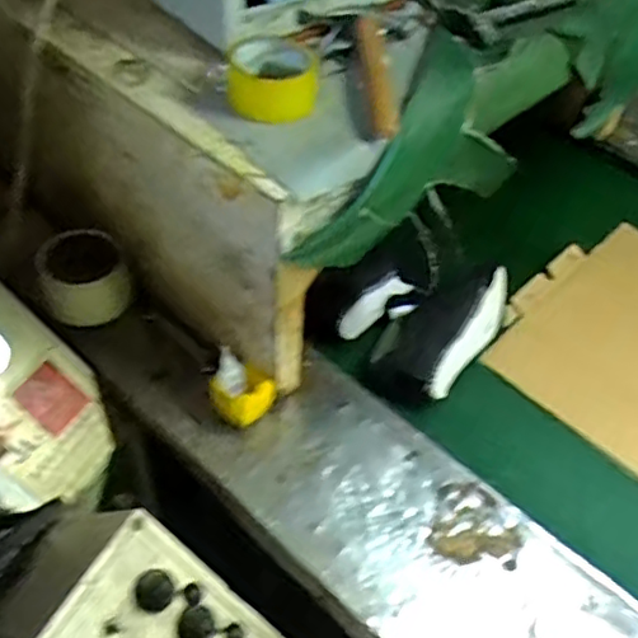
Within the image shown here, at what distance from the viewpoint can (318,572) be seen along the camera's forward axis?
0.83 metres

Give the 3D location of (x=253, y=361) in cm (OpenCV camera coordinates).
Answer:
(-8.4, 5.5, 95.0)

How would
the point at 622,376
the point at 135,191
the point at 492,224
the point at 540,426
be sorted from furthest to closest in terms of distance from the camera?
the point at 492,224
the point at 622,376
the point at 540,426
the point at 135,191

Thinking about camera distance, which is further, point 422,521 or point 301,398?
point 301,398

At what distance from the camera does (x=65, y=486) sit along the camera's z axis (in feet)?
3.05

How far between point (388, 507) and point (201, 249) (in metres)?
0.37

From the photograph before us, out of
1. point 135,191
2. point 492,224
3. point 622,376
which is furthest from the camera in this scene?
point 492,224

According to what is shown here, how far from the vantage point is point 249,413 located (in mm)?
914

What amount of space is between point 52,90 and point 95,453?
18.11 inches

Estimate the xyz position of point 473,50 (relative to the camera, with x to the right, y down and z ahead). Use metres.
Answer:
(0.186, -0.325, 0.890)

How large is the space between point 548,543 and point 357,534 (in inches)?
8.64

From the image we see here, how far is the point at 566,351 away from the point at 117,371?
26.31 inches

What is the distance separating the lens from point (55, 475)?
0.92 m

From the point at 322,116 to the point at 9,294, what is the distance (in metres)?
0.47

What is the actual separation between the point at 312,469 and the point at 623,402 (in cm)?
51.2

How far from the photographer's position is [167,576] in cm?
73.4

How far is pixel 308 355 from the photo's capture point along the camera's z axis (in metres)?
0.99

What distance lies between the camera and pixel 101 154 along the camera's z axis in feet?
3.03

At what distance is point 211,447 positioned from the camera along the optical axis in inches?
35.78

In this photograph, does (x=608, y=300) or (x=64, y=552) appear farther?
(x=608, y=300)

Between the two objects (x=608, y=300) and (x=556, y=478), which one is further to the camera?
(x=608, y=300)

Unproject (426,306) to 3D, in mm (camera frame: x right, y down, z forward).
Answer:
(156, -18, 1075)

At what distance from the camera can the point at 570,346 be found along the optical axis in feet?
3.76
